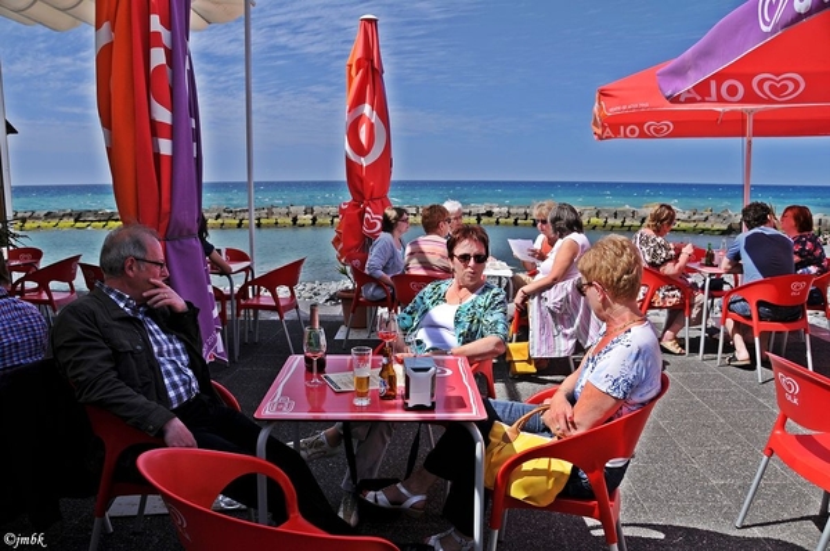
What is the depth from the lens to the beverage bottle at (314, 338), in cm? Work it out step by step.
Edge pixels: (314, 303), (314, 373)
Real span across the line of sight: about 27.9 cm
Span in pixels = 373 - 303 = 70 px
Focal length: about 630 px
Depth = focal length * real span / span in pixels = 630 * 27.9 / 70 = 251.1 cm
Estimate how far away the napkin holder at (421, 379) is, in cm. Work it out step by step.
Edge pixels: (419, 356), (419, 409)
Real span across the line of sight: about 17.3 cm
Span in pixels = 409 - 356 = 53 px
Depth = focal length * real span / span in pixels = 630 * 17.3 / 53 = 205.6 cm
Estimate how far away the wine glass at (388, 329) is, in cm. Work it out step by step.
Edge pixels: (387, 308), (387, 350)
Real span across the line of sight: about 16.8 cm
Span in pixels = 350 - 308 = 42 px
Depth = focal length * real span / span in pixels = 630 * 16.8 / 42 = 252.0 cm
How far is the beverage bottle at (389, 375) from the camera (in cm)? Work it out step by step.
Edge pixels: (386, 344), (388, 399)
Real span across the line of sight: about 19.4 cm
Span in pixels = sqrt((388 - 386)^2 + (399 - 344)^2) = 55 px
Depth = focal length * real span / span in pixels = 630 * 19.4 / 55 = 222.2 cm
